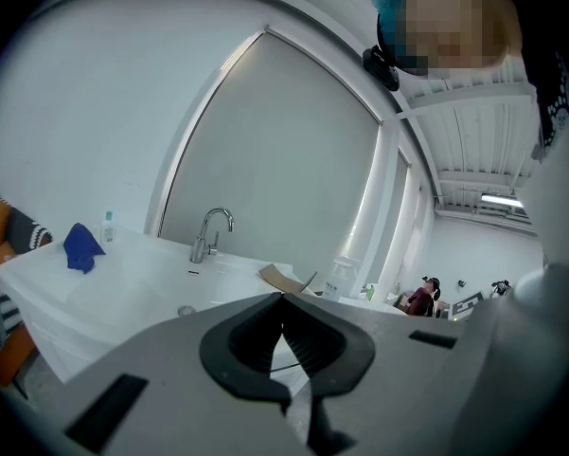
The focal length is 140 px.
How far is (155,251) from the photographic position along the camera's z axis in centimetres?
46.1

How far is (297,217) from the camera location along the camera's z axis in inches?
40.25

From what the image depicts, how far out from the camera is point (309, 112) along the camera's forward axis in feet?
2.936

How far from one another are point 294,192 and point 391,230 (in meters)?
1.689

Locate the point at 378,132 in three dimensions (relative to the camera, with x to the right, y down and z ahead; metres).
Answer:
(1.119, -1.127, 1.330)

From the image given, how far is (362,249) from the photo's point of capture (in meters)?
1.294

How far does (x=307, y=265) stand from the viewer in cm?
116.5

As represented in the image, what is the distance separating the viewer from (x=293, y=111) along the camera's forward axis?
0.839 meters

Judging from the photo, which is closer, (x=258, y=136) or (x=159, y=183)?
(x=159, y=183)

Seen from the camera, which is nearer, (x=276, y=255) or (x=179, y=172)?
(x=179, y=172)

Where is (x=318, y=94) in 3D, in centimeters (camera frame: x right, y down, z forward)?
(28.9, -109.5, 89.7)

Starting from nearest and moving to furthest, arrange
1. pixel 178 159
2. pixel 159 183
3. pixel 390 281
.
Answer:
1. pixel 159 183
2. pixel 178 159
3. pixel 390 281

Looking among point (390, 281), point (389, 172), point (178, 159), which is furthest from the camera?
point (390, 281)

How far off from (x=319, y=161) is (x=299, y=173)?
0.215 meters

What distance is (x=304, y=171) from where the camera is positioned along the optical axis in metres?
0.971

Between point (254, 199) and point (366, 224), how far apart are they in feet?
3.642

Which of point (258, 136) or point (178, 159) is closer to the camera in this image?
point (178, 159)

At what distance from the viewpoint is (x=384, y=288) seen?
5.824 ft

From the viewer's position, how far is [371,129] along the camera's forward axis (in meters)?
1.265

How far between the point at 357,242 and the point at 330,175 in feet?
2.328

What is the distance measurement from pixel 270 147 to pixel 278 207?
39.0 centimetres

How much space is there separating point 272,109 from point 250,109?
149 mm

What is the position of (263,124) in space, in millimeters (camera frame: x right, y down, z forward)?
(-128, -652, 776)
